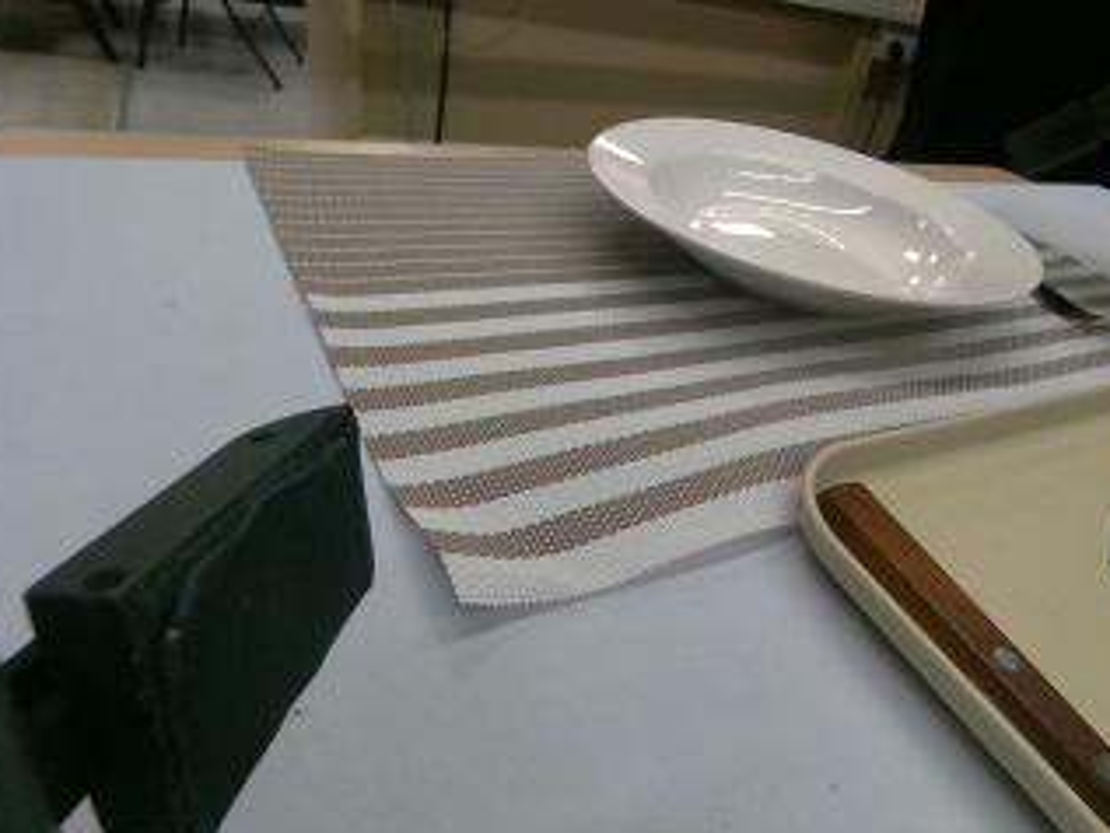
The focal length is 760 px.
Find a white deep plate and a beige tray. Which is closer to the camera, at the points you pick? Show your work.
White deep plate: pixel (807, 218), depth: about 40.6 cm
Beige tray: pixel (1003, 484), depth: about 24.4 cm
Depths: 24.4 < 40.6
Closer: beige tray
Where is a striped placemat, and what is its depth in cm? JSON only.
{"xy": [604, 400], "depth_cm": 23.9}
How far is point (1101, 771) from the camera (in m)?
0.149
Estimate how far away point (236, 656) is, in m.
0.063
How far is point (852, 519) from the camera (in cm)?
19.7
